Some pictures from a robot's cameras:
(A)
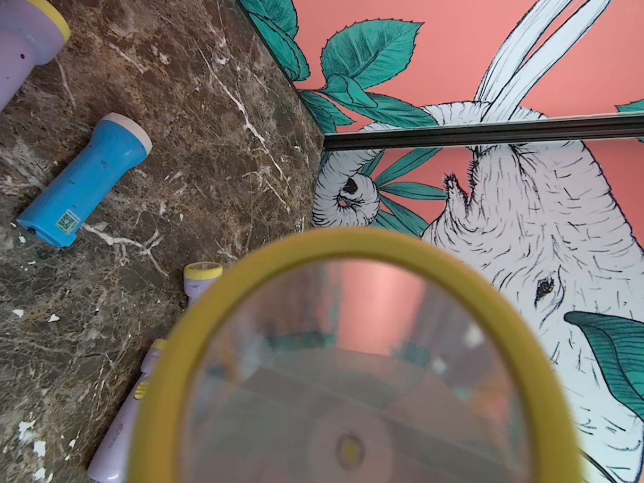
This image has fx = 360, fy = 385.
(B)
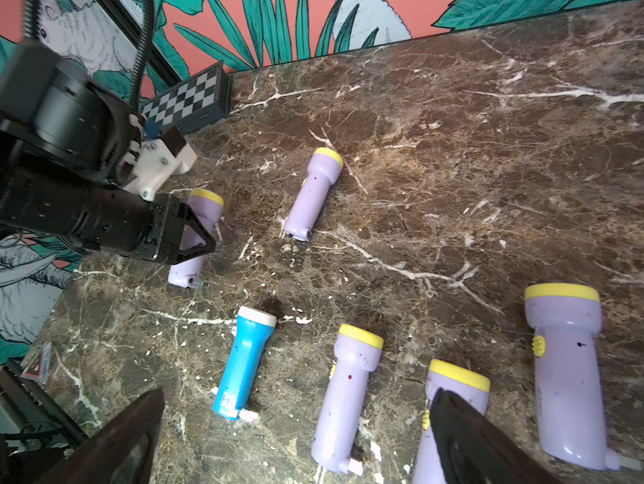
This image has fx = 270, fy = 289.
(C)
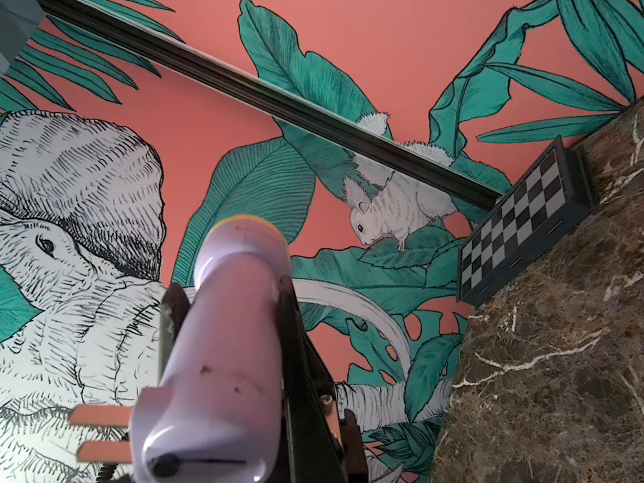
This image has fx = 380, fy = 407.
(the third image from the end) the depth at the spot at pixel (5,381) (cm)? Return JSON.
{"answer_cm": 30.8}

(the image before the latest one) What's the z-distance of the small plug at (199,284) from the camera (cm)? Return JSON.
{"answer_cm": 37.5}

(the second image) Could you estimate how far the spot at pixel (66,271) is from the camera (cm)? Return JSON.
{"answer_cm": 55.8}

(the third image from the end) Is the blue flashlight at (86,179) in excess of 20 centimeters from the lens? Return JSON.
{"answer": true}

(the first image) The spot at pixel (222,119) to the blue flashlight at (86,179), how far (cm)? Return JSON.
{"answer_cm": 23.5}

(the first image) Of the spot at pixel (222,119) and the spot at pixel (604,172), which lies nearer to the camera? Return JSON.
{"answer": "spot at pixel (222,119)"}

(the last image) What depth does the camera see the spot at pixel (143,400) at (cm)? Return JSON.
{"answer_cm": 9.3}

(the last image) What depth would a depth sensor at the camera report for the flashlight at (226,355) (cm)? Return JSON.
{"answer_cm": 10.5}

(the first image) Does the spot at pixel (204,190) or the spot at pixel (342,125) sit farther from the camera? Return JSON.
{"answer": "spot at pixel (342,125)"}

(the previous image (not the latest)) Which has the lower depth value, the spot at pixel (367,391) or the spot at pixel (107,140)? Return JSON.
{"answer": "spot at pixel (107,140)"}

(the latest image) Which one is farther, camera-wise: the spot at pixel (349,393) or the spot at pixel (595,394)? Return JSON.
{"answer": "spot at pixel (349,393)"}

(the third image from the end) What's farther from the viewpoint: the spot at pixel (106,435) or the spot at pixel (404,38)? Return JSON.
{"answer": "spot at pixel (404,38)"}

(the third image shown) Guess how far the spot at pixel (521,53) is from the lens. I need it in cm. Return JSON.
{"answer_cm": 52.5}

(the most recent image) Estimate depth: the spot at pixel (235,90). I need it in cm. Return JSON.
{"answer_cm": 75.5}

